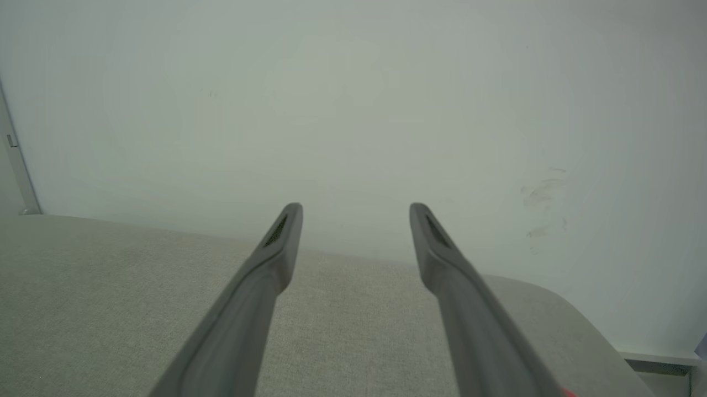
Measured from the camera, the spot at <458, 209> is sixty centimetres away.
Of the two, the spot at <585, 190> and the spot at <233, 225>, the farther is the spot at <233, 225>.
In terms of distance to the camera, between the spot at <103, 318> and the spot at <222, 38> the larger belongs to the spot at <222, 38>.
The spot at <628, 23> sits forty-five centimetres from the camera.
The depth at the spot at <520, 118> is fifty-three centimetres.
The vector from the spot at <222, 38> to the spot at <233, 225> has a length of forty-four centimetres.
